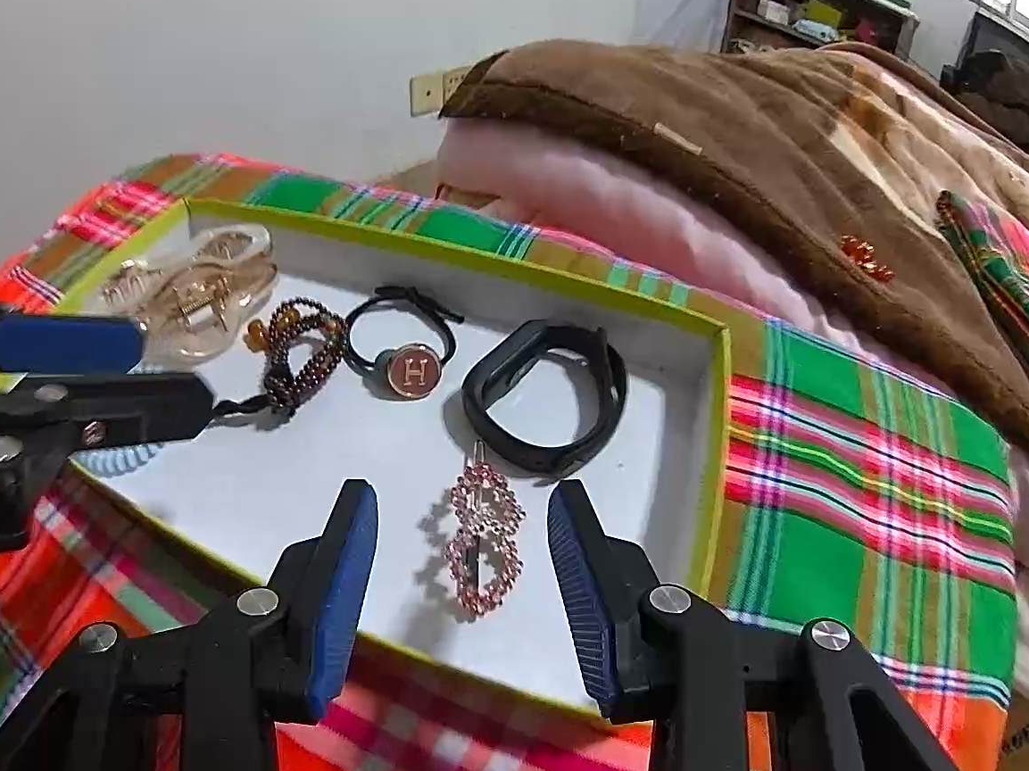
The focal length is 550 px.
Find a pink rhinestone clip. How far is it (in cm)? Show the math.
Position in the image: (481, 542)
Edge pixels: (455, 530), (518, 533)
Size in pixels = √((518 - 455)² + (533 - 530)²) = 63 px
Physical size ≈ 2.0 cm
Distance from the camera = focal length · physical size / size in pixels = 550 · 2.0 / 63 = 17.5 cm
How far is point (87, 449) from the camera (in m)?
0.100
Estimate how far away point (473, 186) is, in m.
0.470
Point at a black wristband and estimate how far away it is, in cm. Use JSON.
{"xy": [543, 399], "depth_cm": 21.2}
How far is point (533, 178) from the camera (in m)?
0.407
